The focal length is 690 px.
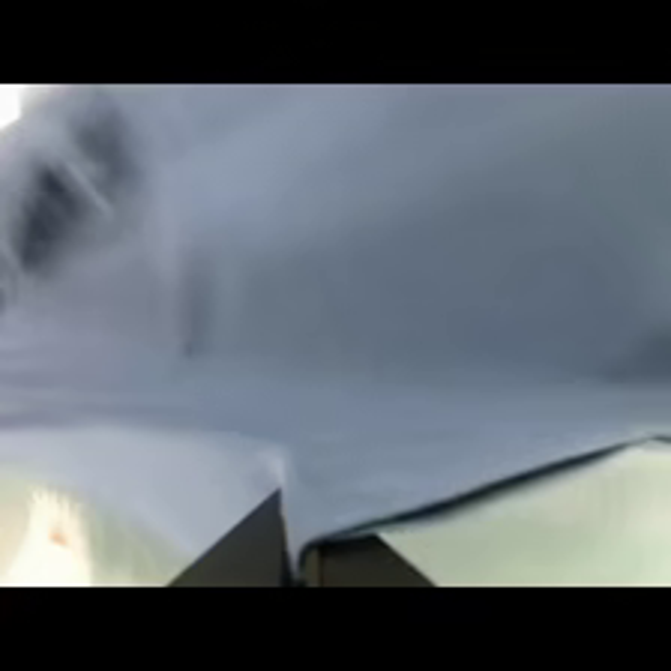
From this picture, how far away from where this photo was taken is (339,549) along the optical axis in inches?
5.84

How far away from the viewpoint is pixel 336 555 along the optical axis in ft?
0.479

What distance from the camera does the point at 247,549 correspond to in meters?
0.147
